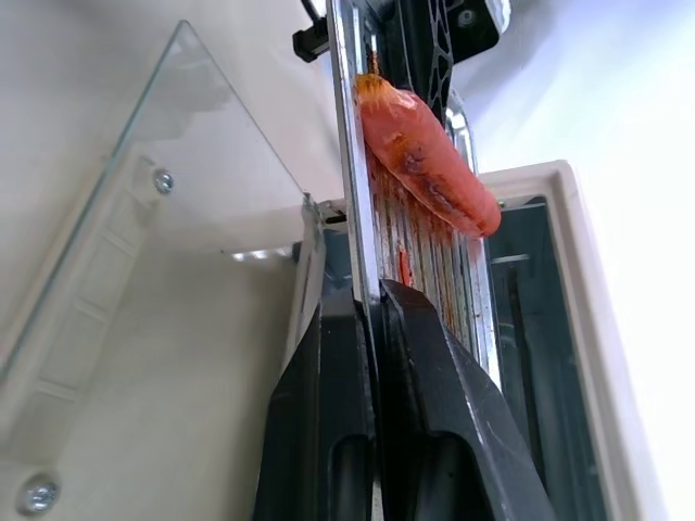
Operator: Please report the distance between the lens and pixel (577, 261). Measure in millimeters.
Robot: 209 millimeters
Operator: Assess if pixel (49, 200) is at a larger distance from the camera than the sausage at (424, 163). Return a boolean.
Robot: true
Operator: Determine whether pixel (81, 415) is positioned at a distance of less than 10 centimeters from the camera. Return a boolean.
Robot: false
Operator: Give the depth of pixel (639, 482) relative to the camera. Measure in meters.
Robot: 0.16 meters
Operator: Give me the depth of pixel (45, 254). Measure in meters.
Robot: 0.15 meters
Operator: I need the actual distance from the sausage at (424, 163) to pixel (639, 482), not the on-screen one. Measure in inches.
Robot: 6 inches
